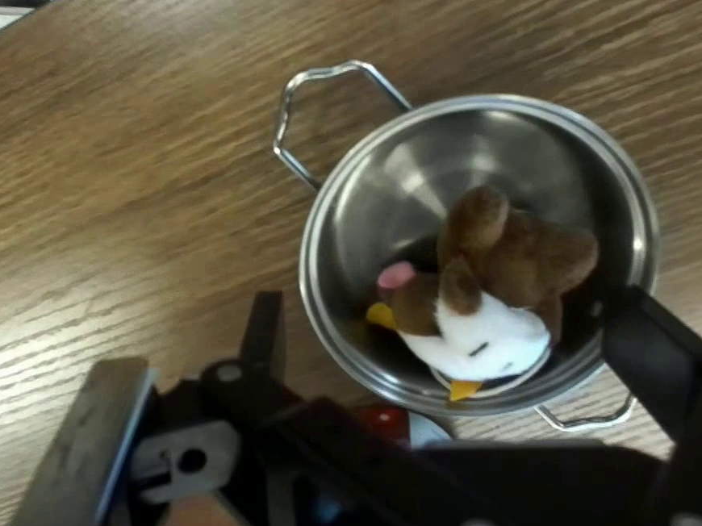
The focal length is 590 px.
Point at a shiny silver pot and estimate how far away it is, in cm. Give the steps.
Position in the image: (476, 145)
Edge pixels: (426, 412), (484, 95)
Size in the image = √((484 - 426)² + (412 - 95)²) = 322 px
Actual size ≈ 9.3 cm
Distance = focal length · actual size / size in the image = 590 · 9.3 / 322 = 17.0 cm
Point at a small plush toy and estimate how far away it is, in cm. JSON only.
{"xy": [513, 258], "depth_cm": 14.9}
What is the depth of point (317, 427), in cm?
9.0
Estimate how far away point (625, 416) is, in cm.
21.0
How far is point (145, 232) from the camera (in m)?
0.20
